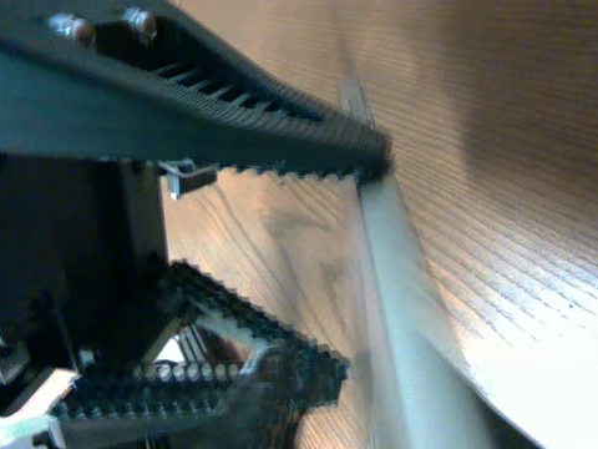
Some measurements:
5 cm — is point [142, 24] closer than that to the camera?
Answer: no
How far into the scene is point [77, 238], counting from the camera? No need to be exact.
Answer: approx. 12 cm
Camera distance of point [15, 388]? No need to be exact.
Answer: approx. 12 cm
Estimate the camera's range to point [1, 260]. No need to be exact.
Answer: approx. 9 cm
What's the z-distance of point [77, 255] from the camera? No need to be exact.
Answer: approx. 12 cm
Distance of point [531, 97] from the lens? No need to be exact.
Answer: approx. 18 cm
